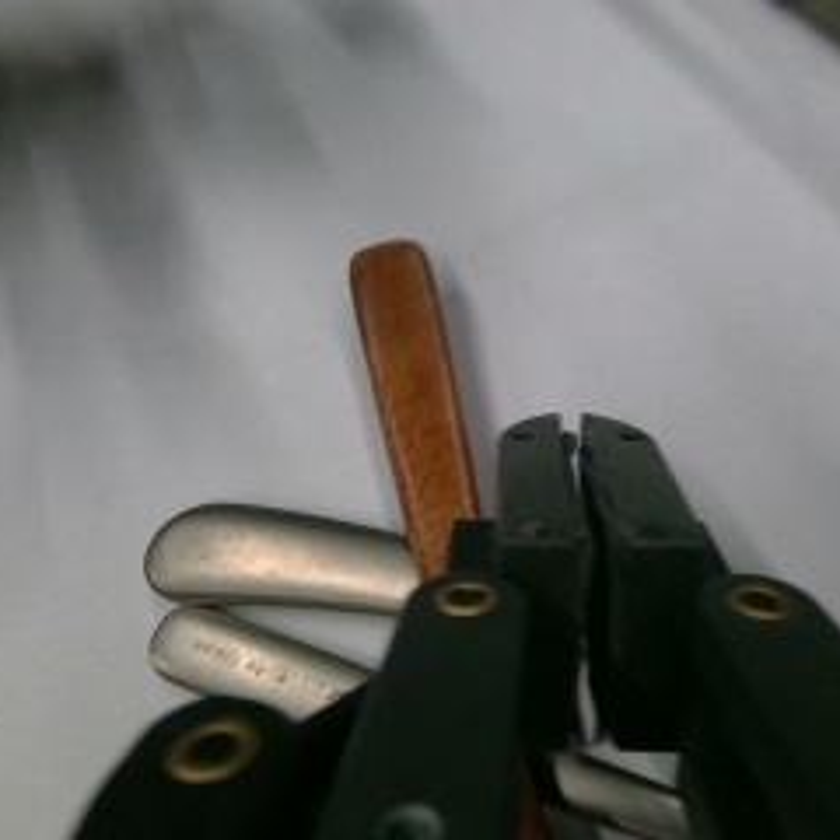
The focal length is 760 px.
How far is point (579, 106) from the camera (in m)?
0.18
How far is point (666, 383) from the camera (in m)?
0.14
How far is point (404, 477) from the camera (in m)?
0.12
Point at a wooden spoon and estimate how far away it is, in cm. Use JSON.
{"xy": [411, 386], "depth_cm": 12.9}
